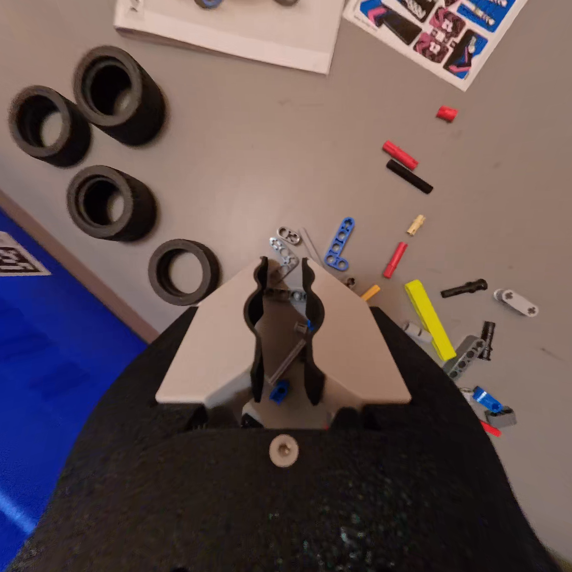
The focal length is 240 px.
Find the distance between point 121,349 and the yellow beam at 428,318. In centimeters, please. I get 19.2 cm.
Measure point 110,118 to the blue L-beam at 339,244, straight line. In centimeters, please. They're about 14.9 cm apart.
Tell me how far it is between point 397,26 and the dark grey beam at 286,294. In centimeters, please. 16.9 cm or so.
